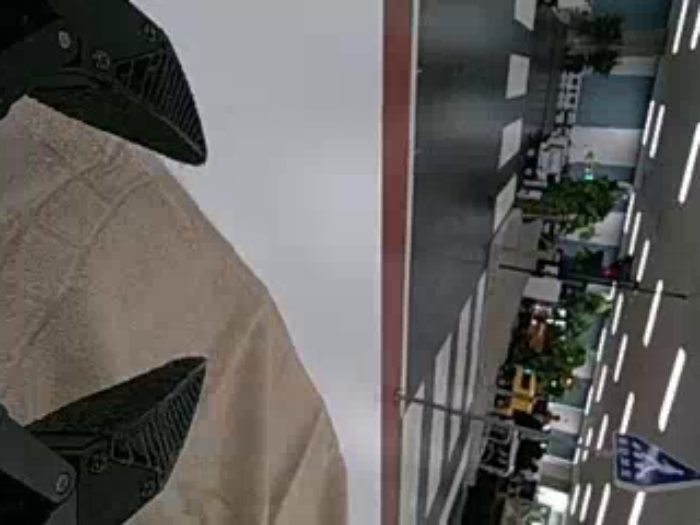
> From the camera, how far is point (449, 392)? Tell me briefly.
It's 549 centimeters away.
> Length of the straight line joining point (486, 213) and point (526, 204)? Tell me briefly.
Around 268 centimeters, point to point.
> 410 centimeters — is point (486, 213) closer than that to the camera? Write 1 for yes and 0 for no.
0
